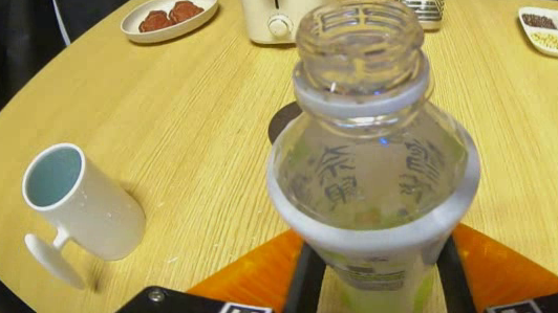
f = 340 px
the spot at (135, 66) or the spot at (190, 282) in front - the spot at (190, 282)
the spot at (518, 293) z distance from camera - 0.079 m
lens-to-spot at (134, 67) distance - 0.487 m
line length the spot at (140, 208) to the spot at (518, 293) - 0.288 m
range to the spot at (248, 160) - 0.321 m
d(the spot at (134, 67), the spot at (248, 160)) - 0.298 m
closest to lens, the spot at (402, 48) or the spot at (140, 208) - the spot at (402, 48)
